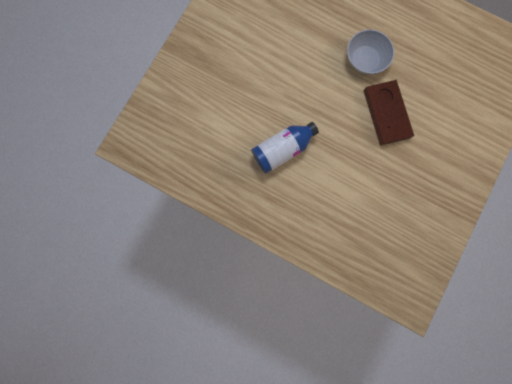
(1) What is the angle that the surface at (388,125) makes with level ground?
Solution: roughly 0 deg
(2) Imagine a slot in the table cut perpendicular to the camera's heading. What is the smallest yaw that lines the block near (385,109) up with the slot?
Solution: roughly 76 deg
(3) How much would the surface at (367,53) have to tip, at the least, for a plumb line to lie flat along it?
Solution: roughly 90 deg
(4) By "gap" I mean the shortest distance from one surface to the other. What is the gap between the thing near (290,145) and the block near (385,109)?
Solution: roughly 13.7 cm
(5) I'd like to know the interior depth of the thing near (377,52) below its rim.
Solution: roughly 3.3 cm
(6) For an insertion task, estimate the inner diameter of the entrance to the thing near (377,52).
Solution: roughly 10.1 cm
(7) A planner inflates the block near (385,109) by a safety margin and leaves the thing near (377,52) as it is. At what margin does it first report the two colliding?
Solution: roughly 2.3 cm
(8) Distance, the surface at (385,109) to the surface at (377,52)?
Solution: roughly 15.0 cm
